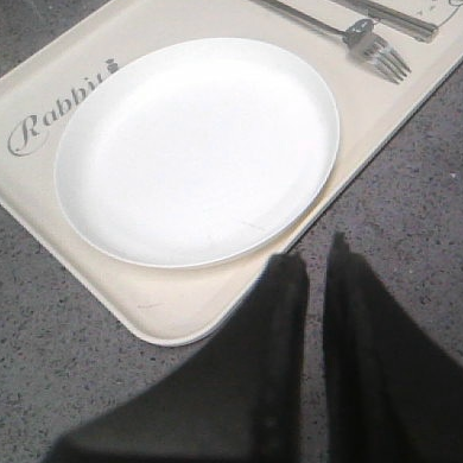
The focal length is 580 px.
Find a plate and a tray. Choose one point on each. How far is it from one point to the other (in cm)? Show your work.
Plate: at (202, 148), depth ≈ 39.1 cm
Tray: at (4, 134), depth ≈ 41.8 cm
Offset across the image ≈ 14.6 cm
Depth offset = 41.8 − 39.1 = 2.7 cm
Distance = √(offset across the image² + depth offset²) = √(14.6² + 2.7²) = 14.8 cm
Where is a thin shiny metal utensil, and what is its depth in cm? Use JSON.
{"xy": [366, 45], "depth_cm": 43.7}
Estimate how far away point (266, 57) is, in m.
0.419
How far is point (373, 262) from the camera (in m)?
0.336
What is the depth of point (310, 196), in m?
0.351
